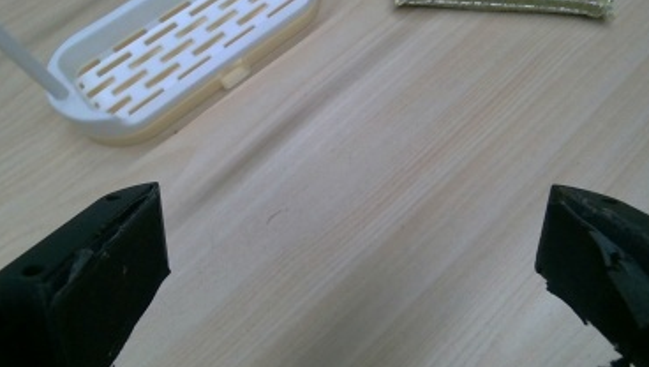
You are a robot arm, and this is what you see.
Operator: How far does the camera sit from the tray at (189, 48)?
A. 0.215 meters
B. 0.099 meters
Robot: A.
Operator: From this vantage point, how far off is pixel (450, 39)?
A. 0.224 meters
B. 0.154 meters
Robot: A.
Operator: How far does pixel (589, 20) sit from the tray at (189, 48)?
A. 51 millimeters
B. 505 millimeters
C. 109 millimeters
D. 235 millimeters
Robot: D.
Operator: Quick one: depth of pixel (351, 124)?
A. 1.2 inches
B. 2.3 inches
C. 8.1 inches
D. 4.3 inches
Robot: C.
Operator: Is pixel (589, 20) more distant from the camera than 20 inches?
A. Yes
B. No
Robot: B.
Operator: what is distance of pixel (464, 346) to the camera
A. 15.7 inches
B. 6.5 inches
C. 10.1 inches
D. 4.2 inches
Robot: B.
